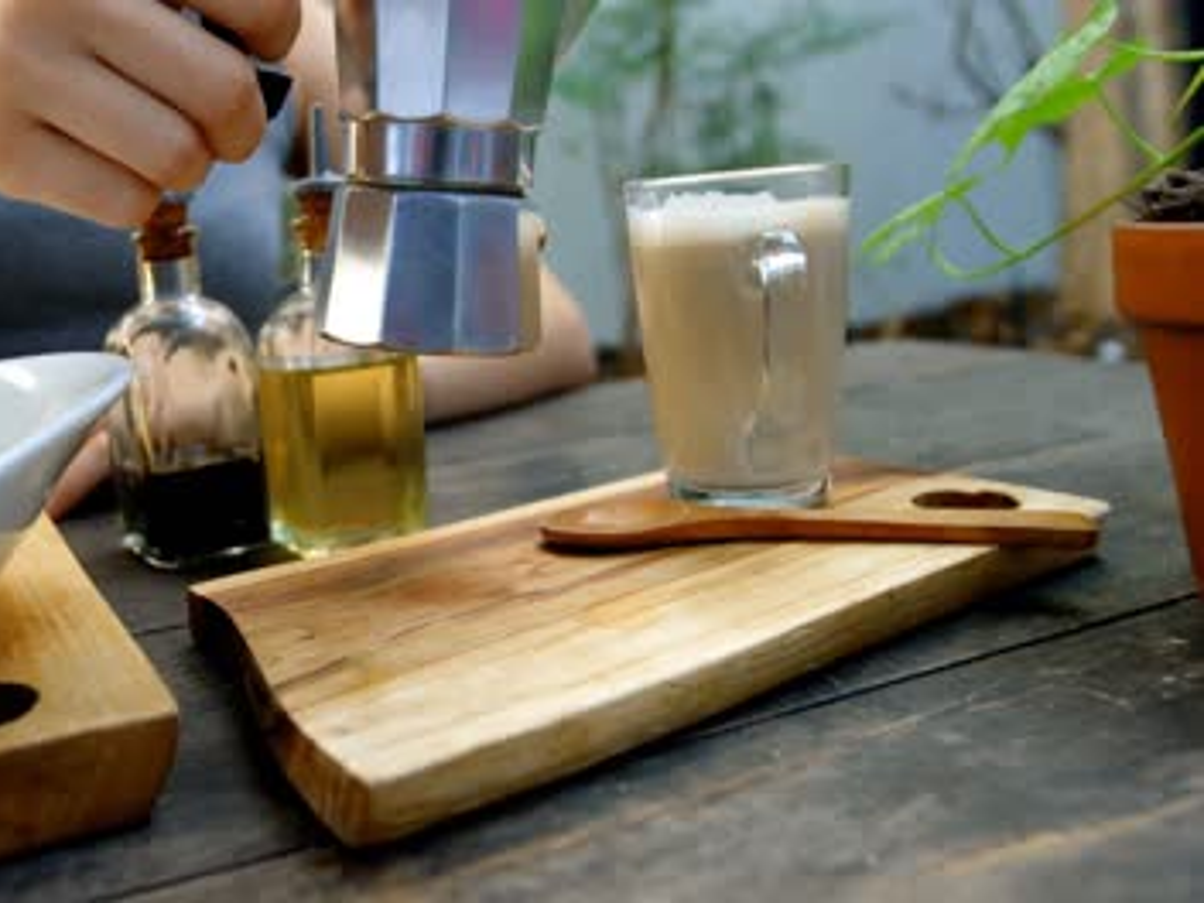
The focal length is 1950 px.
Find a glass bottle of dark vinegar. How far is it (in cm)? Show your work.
Pixel: (186, 412)
Edges: (165, 200), (196, 562)
Span in the image = sqrt((196 - 165)^2 + (562 - 200)^2) = 363 px
True span: about 14.0 cm
Depth = focal length * true span / span in the image = 1950 * 14.0 / 363 = 75.2 cm
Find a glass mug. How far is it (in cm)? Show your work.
Pixel: (743, 326)
Edges: (737, 172), (750, 504)
Span in the image = sqrt((750 - 737)^2 + (504 - 172)^2) = 332 px
True span: about 11.7 cm
Depth = focal length * true span / span in the image = 1950 * 11.7 / 332 = 68.7 cm
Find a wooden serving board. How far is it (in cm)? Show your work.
Pixel: (562, 641)
Edges: (254, 702), (1103, 511)
Span in the image = sqrt((1103 - 254)^2 + (702 - 511)^2) = 870 px
True span: about 25.7 cm
Depth = focal length * true span / span in the image = 1950 * 25.7 / 870 = 57.6 cm
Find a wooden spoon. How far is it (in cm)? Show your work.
Pixel: (808, 525)
Edges: (548, 525), (1096, 525)
Span in the image = 1096 - 548 = 548 px
True span: about 18.4 cm
Depth = focal length * true span / span in the image = 1950 * 18.4 / 548 = 65.5 cm
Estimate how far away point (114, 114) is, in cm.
61.1
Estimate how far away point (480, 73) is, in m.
0.576
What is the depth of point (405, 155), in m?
0.585
